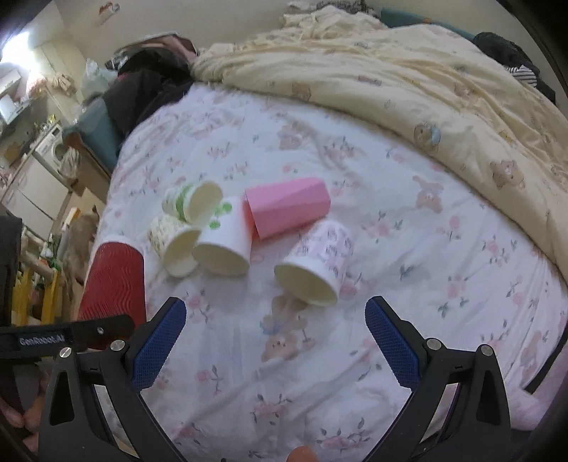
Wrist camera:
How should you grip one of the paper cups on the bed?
Gently, so it isn't crushed.
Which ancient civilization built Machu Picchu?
The Inca
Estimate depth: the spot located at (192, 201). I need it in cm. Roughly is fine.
27cm
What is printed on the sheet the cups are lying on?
It has a print of small flowers and teddy bears.
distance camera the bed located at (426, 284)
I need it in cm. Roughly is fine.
20cm
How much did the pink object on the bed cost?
I can't tell its price from a photo.
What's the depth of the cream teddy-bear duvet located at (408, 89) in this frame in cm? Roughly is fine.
31cm
